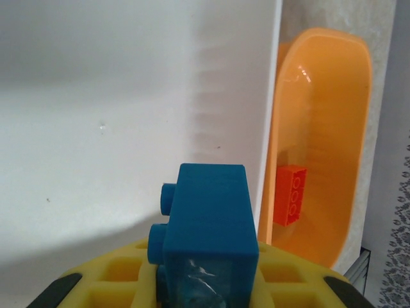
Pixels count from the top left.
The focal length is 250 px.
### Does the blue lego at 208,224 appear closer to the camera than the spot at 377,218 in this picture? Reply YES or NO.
YES

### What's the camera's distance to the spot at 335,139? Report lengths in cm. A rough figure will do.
28 cm

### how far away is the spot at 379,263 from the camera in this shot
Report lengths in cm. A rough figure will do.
62 cm

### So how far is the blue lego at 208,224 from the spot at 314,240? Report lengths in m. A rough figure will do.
0.30 m

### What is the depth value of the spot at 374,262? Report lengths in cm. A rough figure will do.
63 cm

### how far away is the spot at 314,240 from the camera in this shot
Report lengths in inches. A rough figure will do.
12 in

